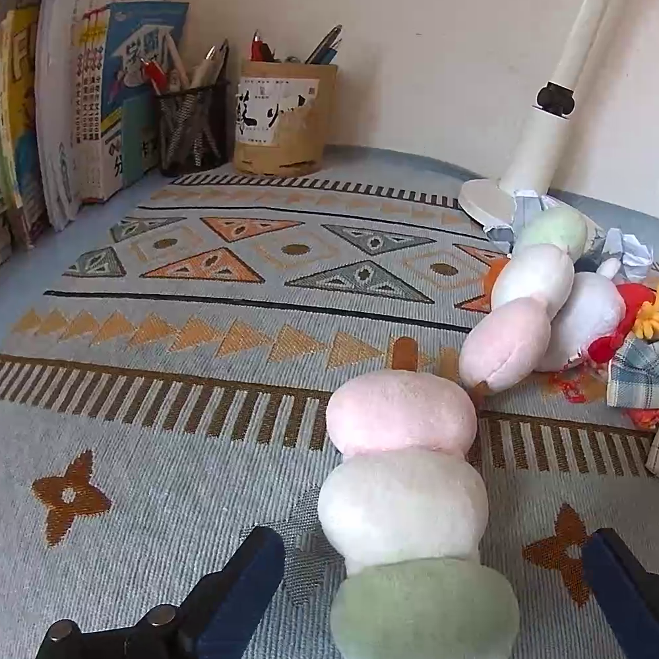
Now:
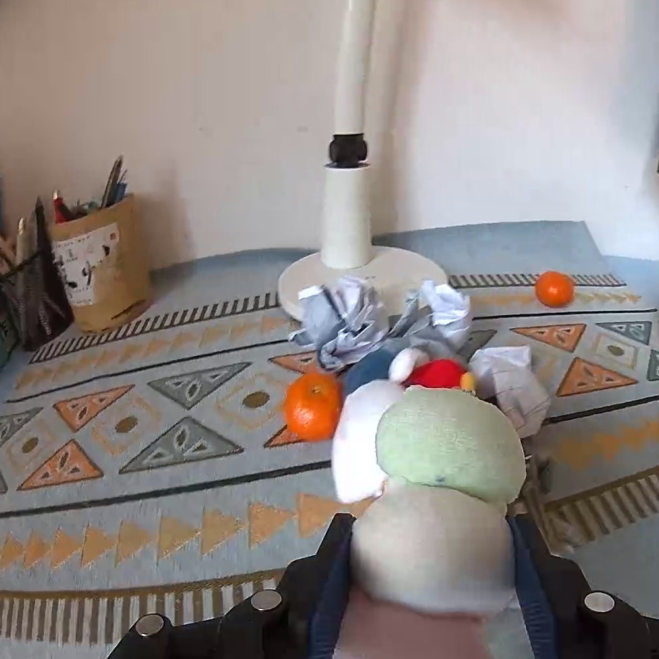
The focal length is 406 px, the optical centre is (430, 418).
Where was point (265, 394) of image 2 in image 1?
[453, 267]
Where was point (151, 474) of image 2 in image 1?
[326, 294]
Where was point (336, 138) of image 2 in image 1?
[550, 86]
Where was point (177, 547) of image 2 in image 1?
[354, 362]
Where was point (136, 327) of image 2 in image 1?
[303, 182]
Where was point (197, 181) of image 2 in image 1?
[398, 77]
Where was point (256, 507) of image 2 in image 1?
[448, 351]
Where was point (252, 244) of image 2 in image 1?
[431, 153]
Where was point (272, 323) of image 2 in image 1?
[452, 219]
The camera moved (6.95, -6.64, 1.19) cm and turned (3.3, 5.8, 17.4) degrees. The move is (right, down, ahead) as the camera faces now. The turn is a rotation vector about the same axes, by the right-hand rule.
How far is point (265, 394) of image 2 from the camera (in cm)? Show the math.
Same point in image 1: (453, 267)
Lens distortion: too large to triangulate
Depth ≈ 25.4 cm
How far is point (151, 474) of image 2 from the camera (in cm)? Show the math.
Same point in image 1: (326, 294)
Lens distortion: too large to triangulate
Depth ≈ 19.6 cm
